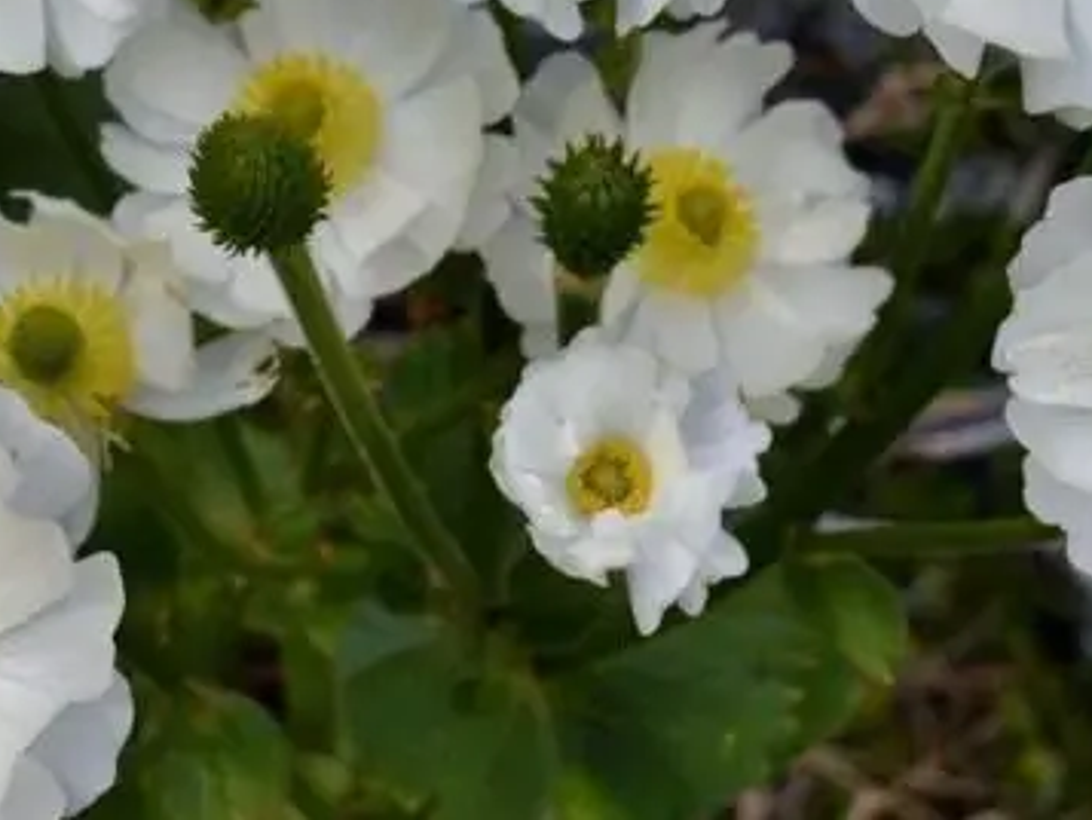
Question: i need the depth for the flower stem near x=882, y=344
Report lengths in m. Leave out the unit.
Answer: 0.511

